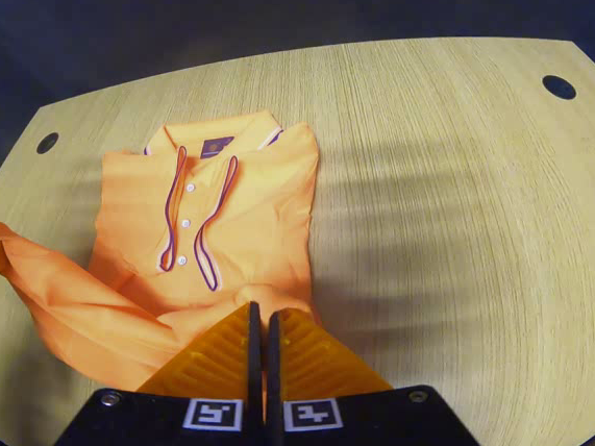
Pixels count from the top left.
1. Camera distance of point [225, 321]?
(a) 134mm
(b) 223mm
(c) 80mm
a
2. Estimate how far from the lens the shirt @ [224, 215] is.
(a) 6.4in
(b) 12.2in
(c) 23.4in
b
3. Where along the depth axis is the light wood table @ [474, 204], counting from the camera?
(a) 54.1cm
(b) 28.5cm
b
